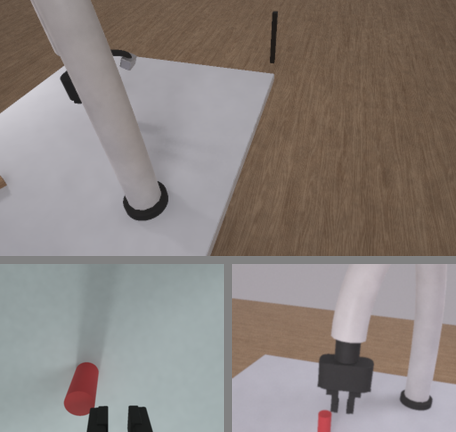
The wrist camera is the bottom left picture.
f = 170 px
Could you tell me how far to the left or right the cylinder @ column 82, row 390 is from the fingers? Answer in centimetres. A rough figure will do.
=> 3 centimetres left to line up with the cylinder @ column 82, row 390.
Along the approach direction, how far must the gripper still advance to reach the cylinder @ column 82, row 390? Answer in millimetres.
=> Still 18 millimetres.
